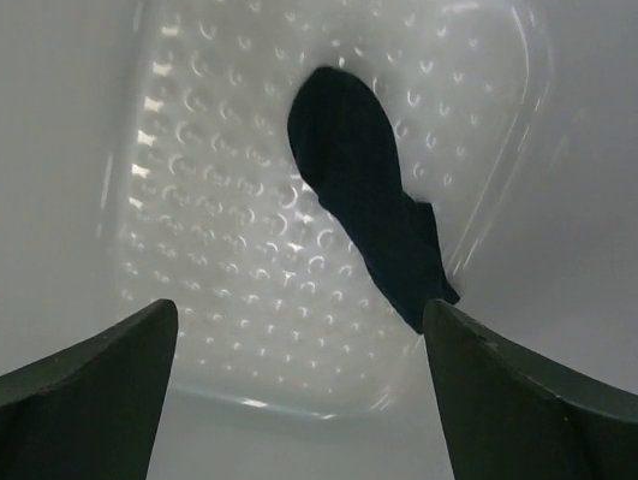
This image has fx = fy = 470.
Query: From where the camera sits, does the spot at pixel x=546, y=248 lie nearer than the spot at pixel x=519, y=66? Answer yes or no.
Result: no
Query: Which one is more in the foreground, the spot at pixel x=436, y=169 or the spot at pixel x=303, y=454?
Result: spot at pixel x=436, y=169
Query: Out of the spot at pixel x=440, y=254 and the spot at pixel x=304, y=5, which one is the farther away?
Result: spot at pixel x=440, y=254
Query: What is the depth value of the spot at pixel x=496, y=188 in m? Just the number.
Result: 0.27
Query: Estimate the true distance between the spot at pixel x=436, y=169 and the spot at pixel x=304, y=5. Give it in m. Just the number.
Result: 0.11
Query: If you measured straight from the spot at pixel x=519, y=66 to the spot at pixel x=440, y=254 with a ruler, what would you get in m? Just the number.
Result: 0.11
